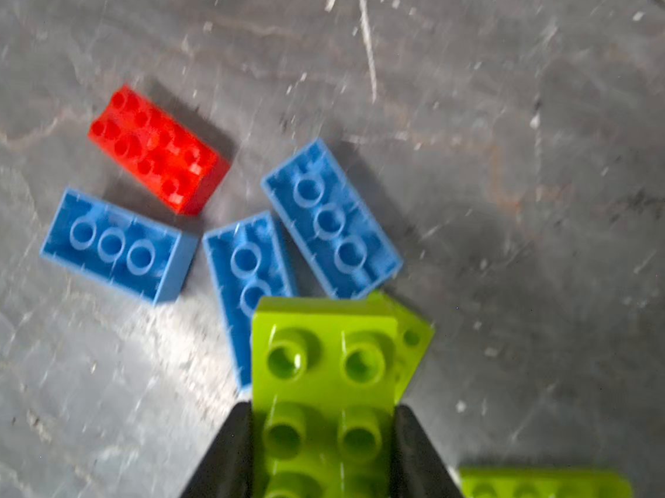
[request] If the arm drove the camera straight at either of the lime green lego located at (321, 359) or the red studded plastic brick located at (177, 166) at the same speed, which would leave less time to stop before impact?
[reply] The lime green lego.
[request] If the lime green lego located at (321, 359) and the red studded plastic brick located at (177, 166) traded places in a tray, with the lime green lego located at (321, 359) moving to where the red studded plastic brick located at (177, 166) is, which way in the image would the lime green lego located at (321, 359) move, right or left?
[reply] Left.
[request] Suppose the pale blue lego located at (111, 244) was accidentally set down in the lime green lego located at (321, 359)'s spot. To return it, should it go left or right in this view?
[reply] Left.
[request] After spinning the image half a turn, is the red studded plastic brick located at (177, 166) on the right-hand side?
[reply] Yes.
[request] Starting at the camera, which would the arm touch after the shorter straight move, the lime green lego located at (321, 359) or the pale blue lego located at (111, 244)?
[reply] The lime green lego.
